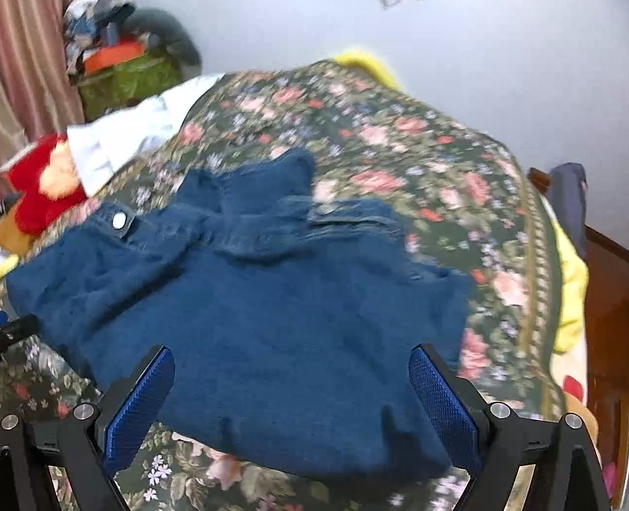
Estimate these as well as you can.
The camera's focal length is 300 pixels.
Query: Can you tell me whether the surface at column 74, row 69 or the surface at column 291, row 101 is closer to the camera? Answer in a sentence.
Result: Between the surface at column 291, row 101 and the surface at column 74, row 69, the nearer to the camera turns out to be the surface at column 291, row 101.
Query: Can you tell me whether the surface at column 283, row 477 or the surface at column 493, row 228 is closer to the camera? Answer in a sentence.
Result: Between the surface at column 493, row 228 and the surface at column 283, row 477, the nearer to the camera turns out to be the surface at column 283, row 477.
Query: Can you tell me whether the surface at column 38, row 210 or the surface at column 40, row 239 is closer to the camera? Answer in a sentence.
Result: Between the surface at column 40, row 239 and the surface at column 38, row 210, the nearer to the camera turns out to be the surface at column 40, row 239.
